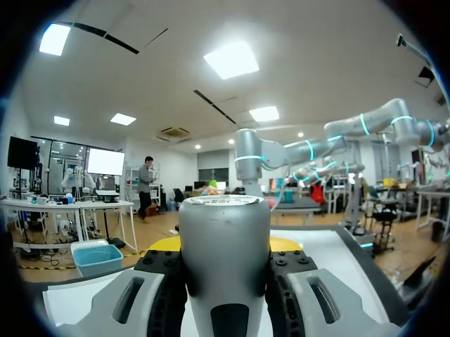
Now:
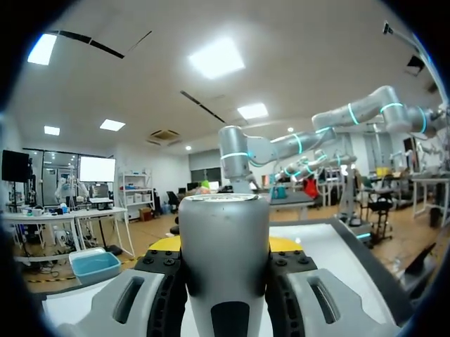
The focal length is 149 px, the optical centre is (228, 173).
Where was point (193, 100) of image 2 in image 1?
[205, 99]
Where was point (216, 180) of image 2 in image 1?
[224, 180]
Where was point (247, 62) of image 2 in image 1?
[261, 65]
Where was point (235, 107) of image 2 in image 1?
[247, 109]
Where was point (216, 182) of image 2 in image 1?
[224, 183]
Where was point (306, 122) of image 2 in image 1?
[316, 128]
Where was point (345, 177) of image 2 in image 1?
[352, 186]
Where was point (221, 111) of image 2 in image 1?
[233, 112]
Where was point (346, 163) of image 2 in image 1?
[354, 172]
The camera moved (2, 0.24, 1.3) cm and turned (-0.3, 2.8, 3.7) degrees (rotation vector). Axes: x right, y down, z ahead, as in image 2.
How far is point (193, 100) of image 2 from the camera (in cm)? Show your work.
In image 1: (205, 99)
Lens distortion: too large to triangulate
Estimated depth ≈ 252.8 cm
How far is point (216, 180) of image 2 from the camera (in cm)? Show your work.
In image 1: (224, 180)
Lens distortion: small
With the camera's turn undone = (224, 180) rotated by (0.3, -2.8, -3.7) degrees = (217, 180)
Shift in x = 217 - 216 = 1 px, too small to triangulate
Estimated depth ≈ 559.1 cm
